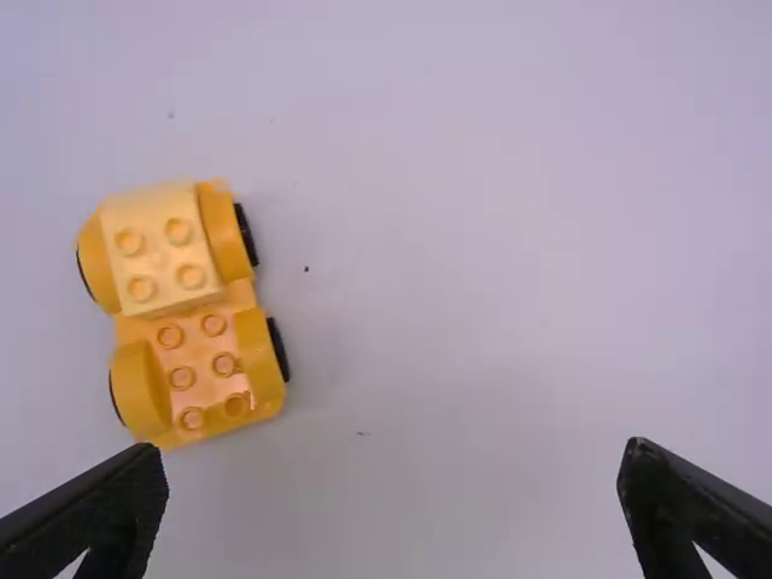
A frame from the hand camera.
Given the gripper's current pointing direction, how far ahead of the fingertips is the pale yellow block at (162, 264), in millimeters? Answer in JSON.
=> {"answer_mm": 76}
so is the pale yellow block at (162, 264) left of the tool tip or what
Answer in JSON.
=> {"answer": true}
